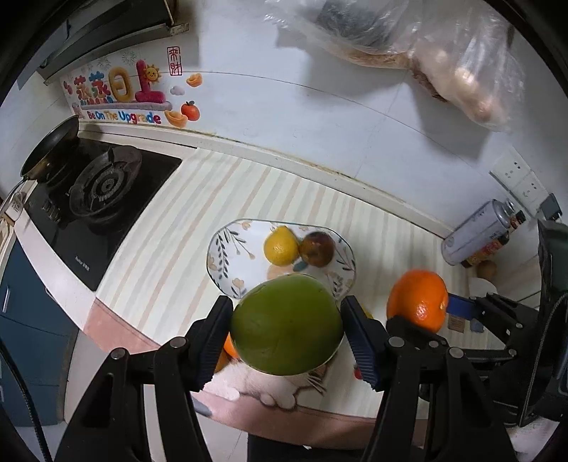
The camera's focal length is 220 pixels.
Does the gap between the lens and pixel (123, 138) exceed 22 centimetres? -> Yes
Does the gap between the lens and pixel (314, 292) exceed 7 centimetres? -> Yes
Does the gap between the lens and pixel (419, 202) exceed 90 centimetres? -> No
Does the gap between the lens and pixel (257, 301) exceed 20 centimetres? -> No
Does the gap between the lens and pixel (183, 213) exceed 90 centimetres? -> No
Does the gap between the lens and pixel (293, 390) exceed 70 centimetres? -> No
